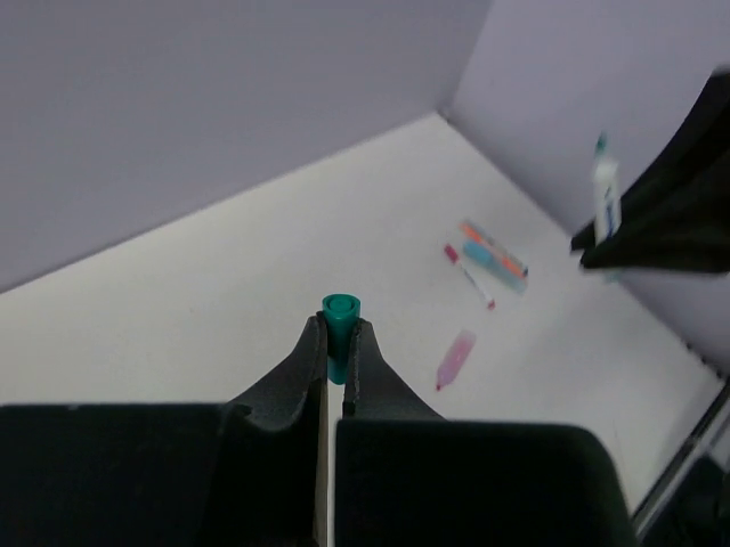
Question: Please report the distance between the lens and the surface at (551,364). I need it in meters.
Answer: Somewhere near 0.649 meters.

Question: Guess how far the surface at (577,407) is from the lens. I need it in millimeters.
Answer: Somewhere near 623 millimeters.

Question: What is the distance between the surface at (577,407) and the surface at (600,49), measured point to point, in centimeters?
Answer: Around 52.8 centimeters, point to point.

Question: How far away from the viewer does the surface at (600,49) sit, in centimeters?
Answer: I'd say 66.1 centimeters.

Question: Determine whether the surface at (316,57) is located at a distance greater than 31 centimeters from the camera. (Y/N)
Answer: Y

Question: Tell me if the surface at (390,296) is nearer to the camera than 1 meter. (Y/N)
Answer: Y

